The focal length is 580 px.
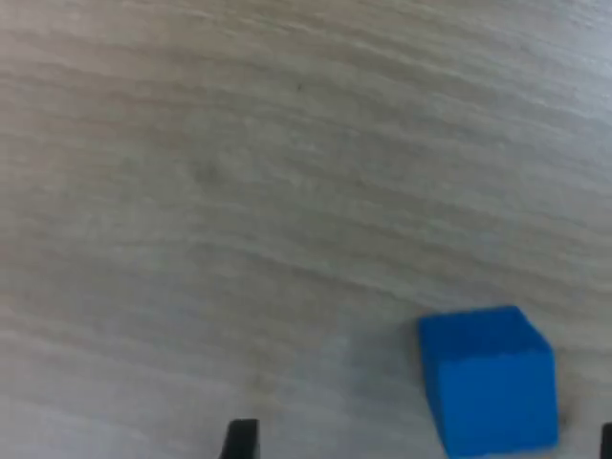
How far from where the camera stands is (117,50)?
0.438 ft

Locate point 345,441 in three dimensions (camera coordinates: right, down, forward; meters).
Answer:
(0.011, 0.058, 0.161)

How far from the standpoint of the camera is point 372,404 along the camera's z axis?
0.519ft

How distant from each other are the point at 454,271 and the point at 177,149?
7.5cm

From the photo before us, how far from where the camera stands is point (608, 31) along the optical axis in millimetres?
131

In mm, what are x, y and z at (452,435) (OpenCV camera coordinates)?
(33, 45, 131)

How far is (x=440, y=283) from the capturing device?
0.486ft

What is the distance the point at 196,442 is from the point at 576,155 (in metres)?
0.12

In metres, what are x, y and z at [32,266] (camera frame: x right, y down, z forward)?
(-0.068, 0.009, 0.148)

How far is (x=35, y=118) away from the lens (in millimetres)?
138

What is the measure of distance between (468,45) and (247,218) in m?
0.07

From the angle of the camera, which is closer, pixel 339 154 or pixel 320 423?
pixel 339 154

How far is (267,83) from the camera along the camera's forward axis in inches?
5.32

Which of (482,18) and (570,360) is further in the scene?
(570,360)

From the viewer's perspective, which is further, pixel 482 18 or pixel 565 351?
pixel 565 351

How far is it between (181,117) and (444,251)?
0.07m

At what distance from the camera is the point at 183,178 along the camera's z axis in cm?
14.2

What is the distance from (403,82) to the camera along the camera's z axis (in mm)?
135

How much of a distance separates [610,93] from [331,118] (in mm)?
64

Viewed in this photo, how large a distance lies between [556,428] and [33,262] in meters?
0.13

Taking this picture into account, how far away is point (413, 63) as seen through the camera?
5.25 inches
